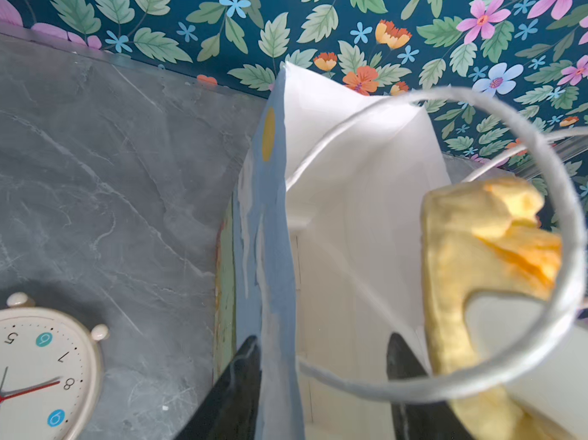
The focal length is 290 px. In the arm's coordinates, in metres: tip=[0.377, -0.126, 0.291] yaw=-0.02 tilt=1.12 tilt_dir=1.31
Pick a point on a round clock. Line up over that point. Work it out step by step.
Round clock: at (17, 362)
Spot straight below the gripper: (297, 359)
Gap right in the picture ≈ -0.152 m
Gap up in the picture ≈ 0.009 m
Picture right, in the arm's axes = (cos(yaw), sin(yaw)) = (cos(-0.02), sin(-0.02)) = (1.000, -0.020)
Picture up, in the arm's axes = (-sin(yaw), cos(yaw)) = (0.020, 1.000)
Move = gap right × picture right + gap up × picture up = -0.152 × (1.000, -0.020) + 0.009 × (0.020, 1.000) = (-0.152, 0.012) m
Target = tip + move = (0.377, -0.126) + (-0.152, 0.012) = (0.225, -0.114) m
Length of the move = √((-0.152)² + 0.012²) = 0.152 m
Lined up already (within 0.02 m)? 0.152 ≥ 0.02, so no
